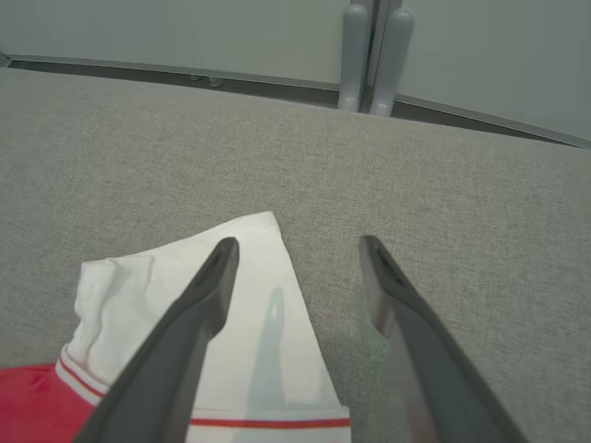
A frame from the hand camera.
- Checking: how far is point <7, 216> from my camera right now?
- 8.6 in
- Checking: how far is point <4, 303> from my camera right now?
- 7.5 in
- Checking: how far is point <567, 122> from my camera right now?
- 20.6 in
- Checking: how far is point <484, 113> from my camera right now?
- 22.1 in
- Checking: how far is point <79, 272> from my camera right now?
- 7.7 in
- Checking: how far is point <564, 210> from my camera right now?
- 7.7 in
